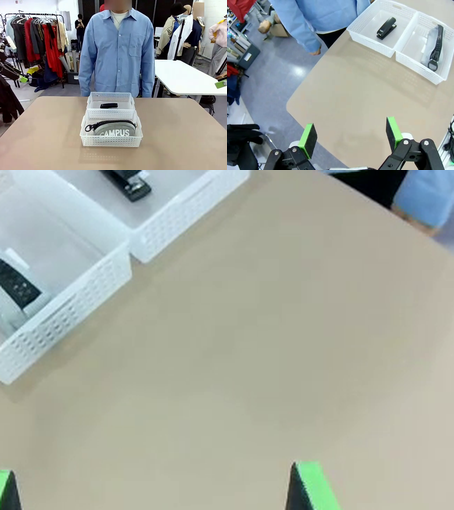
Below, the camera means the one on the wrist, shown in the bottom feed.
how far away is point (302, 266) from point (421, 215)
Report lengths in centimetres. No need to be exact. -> Roughly 20 centimetres in a straight line.
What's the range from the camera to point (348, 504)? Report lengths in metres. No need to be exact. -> Looks like 0.46 metres.
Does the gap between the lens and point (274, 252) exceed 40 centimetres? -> Yes.
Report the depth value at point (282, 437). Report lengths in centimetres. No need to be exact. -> Maybe 49 centimetres.
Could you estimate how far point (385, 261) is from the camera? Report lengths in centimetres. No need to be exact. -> Roughly 58 centimetres.
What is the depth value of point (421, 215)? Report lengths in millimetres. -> The camera is 634 millimetres from point (421, 215).
